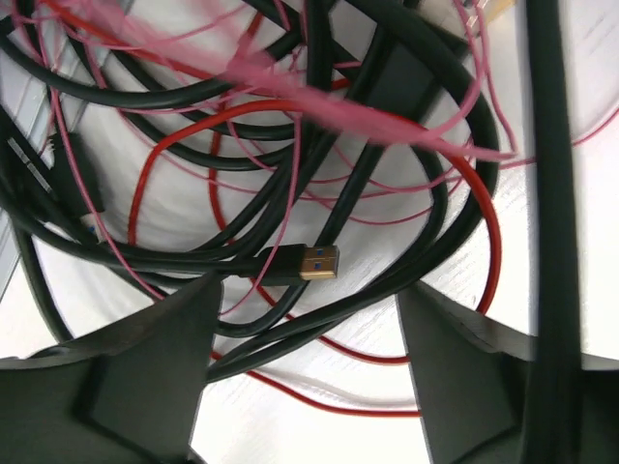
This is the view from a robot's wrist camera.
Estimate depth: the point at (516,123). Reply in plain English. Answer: In camera coordinates, the point at (516,123) has a depth of 5.2 inches.
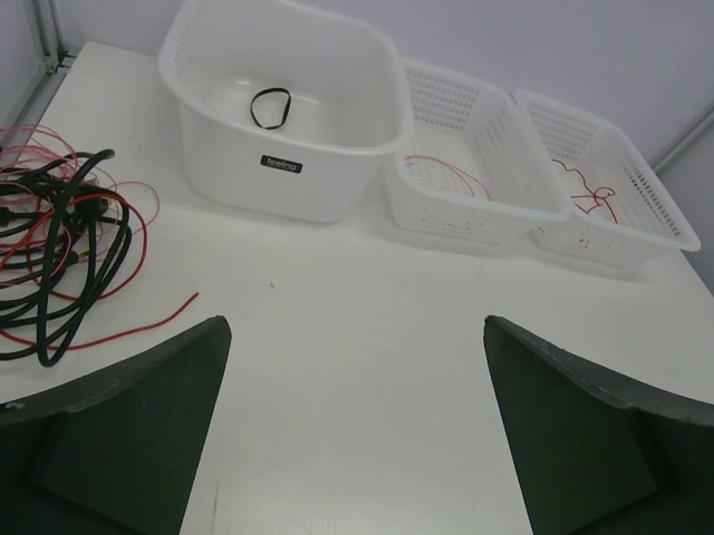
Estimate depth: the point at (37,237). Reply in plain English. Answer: In camera coordinates, the point at (37,237) has a depth of 17.4 inches.
